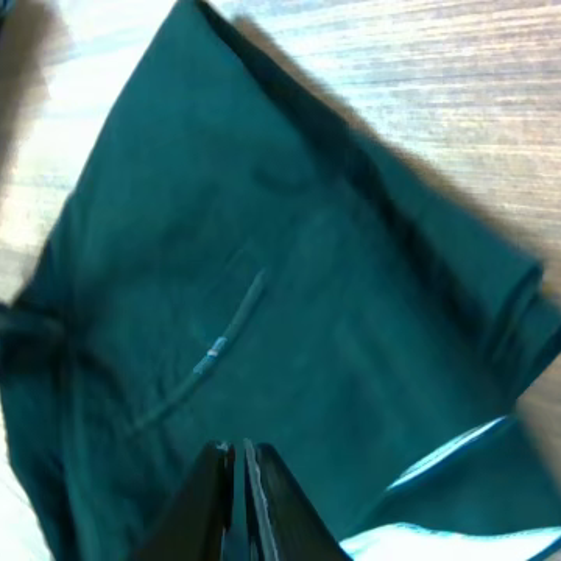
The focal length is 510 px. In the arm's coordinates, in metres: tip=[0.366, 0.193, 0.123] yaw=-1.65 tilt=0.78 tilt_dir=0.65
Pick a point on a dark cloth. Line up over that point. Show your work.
Dark cloth: pixel (251, 231)
Where the gripper would land: (412, 400)
Error right in the image: about -0.077 m
Error up in the image: about 0.078 m
Image right, in the arm's axes = (cos(yaw), sin(yaw)) = (cos(-1.65), sin(-1.65)) = (-0.079, -0.997)
Image up, in the arm's axes = (-sin(yaw), cos(yaw)) = (0.997, -0.079)
Move = error right * image right + error up * image up = -0.077 * (-0.079, -0.997) + 0.078 * (0.997, -0.079) = (0.084, 0.071) m
Goal = tip + move = (0.366, 0.193) + (0.084, 0.071) = (0.450, 0.264) m
Distance to move = sqrt(0.084^2 + 0.071^2) = 0.110 m
Lined up already (within 0.02 m)? 0.110 >= 0.02, so no
